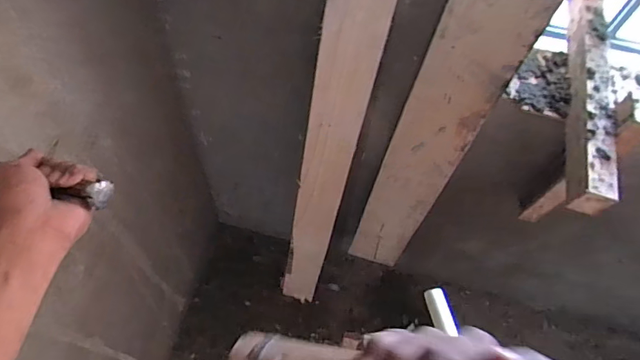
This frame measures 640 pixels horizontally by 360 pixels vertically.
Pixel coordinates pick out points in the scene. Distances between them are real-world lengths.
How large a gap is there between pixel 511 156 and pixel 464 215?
0.259 metres

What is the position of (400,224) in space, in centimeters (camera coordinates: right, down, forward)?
(20.7, 11.5, 116.9)

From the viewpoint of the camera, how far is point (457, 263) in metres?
1.465

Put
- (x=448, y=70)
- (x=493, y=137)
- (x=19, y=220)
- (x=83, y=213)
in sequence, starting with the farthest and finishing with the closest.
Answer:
(x=493, y=137), (x=448, y=70), (x=83, y=213), (x=19, y=220)

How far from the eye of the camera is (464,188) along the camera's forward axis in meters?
1.390

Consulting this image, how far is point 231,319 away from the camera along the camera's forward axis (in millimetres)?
1542

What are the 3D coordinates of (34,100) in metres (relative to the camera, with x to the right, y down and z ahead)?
(-0.346, -0.096, 0.512)

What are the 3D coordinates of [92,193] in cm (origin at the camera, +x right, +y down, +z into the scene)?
(-19.4, 1.2, 36.6)

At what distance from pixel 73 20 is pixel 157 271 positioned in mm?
698

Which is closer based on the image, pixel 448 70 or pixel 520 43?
pixel 520 43

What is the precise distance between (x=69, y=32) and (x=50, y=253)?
35.6 cm

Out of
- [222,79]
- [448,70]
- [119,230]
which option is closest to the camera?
[448,70]

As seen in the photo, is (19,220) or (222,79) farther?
(222,79)

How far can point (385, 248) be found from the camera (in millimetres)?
1272

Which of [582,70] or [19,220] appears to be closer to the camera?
[19,220]

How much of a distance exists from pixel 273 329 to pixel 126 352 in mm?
589

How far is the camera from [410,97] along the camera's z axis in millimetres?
796

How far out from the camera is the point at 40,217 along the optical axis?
0.334 m

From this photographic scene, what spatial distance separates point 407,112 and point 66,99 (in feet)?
1.860

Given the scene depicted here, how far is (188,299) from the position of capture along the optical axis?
1403 mm

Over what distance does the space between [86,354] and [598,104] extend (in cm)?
95.6

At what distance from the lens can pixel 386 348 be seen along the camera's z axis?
0.237m

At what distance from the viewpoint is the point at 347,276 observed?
1562 millimetres
